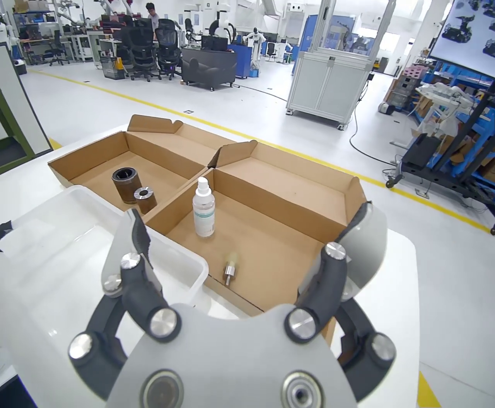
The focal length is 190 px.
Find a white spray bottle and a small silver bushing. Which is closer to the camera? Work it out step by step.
White spray bottle: at (203, 213), depth ≈ 33.0 cm
Small silver bushing: at (145, 198), depth ≈ 37.9 cm
Depths: 33.0 < 37.9
Closer to the camera: white spray bottle
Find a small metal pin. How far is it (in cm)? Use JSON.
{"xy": [229, 269], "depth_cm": 32.1}
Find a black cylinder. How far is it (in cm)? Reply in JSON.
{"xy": [124, 185], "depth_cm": 39.1}
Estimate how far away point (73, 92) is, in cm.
281.1
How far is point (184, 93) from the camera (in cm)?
314.4
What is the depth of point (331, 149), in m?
2.074
